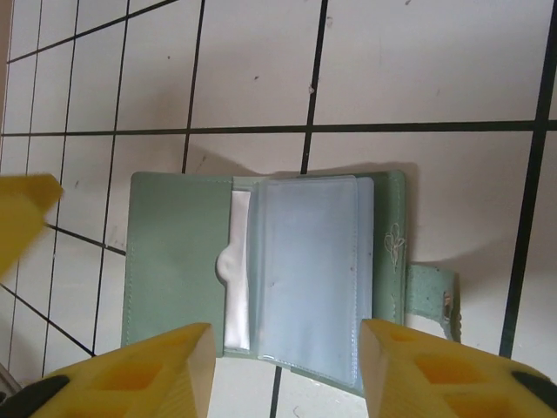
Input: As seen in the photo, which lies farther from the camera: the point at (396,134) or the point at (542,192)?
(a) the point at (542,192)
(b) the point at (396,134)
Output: b
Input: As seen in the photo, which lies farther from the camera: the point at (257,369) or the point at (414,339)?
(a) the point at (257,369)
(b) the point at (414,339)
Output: a
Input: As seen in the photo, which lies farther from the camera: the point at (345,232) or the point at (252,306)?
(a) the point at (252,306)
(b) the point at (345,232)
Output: a
